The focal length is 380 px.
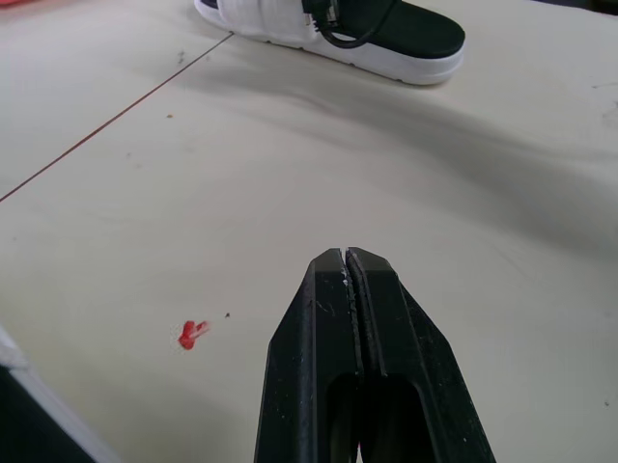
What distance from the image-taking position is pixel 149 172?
0.762 feet

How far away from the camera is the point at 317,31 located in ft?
0.970

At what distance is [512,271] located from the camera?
0.663 feet

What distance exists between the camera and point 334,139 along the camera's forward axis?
10.45 inches

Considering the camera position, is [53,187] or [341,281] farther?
[53,187]

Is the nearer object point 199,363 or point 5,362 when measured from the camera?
point 5,362

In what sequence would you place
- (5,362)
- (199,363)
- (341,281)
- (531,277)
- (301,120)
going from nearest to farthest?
(341,281) < (5,362) < (199,363) < (531,277) < (301,120)

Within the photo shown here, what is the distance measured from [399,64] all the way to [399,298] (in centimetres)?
27.4

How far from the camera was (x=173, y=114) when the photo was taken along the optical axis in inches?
10.73

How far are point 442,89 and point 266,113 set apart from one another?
0.157 meters

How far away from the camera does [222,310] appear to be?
0.573 ft

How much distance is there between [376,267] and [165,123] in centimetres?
23.4

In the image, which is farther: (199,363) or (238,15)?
(238,15)

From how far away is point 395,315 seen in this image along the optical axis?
67 mm

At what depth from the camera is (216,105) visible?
282 mm

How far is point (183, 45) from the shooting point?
0.341 m

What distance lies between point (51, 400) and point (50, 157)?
6.60 inches

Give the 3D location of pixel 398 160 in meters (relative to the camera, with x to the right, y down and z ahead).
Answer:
(0.059, -0.048, 0.255)

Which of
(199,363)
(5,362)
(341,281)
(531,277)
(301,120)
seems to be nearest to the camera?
(341,281)

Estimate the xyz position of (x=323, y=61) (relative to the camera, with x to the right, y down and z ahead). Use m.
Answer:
(0.011, -0.152, 0.338)

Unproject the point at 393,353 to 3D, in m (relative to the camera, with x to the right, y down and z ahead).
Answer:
(0.013, 0.020, 0.061)

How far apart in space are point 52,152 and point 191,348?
0.170 meters

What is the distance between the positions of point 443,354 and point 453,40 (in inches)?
12.15
